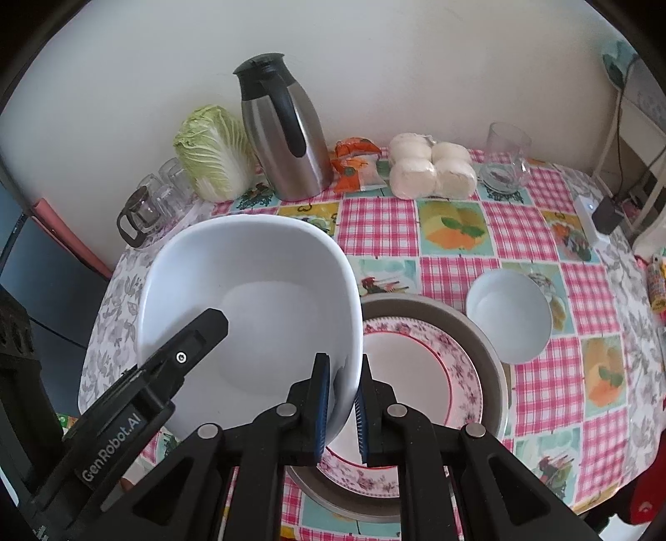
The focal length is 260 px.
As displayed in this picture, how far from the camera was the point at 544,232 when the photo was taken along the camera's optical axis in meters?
0.318

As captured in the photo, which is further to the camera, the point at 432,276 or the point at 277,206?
the point at 277,206

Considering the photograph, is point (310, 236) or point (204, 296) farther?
point (204, 296)

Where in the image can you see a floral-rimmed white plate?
(421, 374)

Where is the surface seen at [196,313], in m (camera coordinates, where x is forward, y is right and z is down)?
(0.134, -0.083, 0.012)

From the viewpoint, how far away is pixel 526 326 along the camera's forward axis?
246 millimetres

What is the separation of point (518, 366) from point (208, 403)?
326 mm

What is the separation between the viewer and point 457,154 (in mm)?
342

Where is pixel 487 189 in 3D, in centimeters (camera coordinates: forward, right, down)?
(38.9, 27.9, -19.2)

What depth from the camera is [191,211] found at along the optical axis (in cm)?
50.2

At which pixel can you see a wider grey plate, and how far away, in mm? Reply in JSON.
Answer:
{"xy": [478, 333], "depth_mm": 225}

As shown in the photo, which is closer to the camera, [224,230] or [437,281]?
[224,230]

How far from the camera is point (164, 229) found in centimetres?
49.6

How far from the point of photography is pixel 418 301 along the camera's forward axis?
0.259 m

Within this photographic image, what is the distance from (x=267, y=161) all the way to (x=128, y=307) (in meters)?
0.432

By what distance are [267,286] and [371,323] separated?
0.145 metres

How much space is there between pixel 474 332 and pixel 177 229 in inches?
23.67

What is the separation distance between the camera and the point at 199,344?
112 millimetres

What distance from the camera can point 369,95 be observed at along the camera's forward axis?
40.7 centimetres
